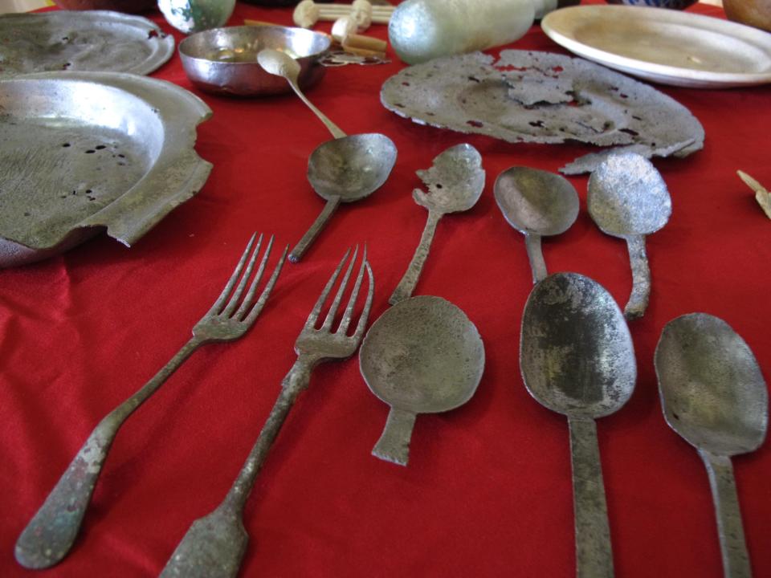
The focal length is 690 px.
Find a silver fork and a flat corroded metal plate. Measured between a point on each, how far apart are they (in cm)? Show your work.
Silver fork: at (97, 445), depth ≈ 27.3 cm
Flat corroded metal plate: at (544, 105), depth ≈ 51.8 cm
Difference across the image ≈ 30.8 cm
Depth difference = 51.8 − 27.3 = 24.5 cm
Distance = √(difference across the image² + depth difference²) = √(30.8² + 24.5²) = 39.4 cm
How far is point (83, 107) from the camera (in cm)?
46.3
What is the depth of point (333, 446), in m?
0.288
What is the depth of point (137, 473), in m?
0.276
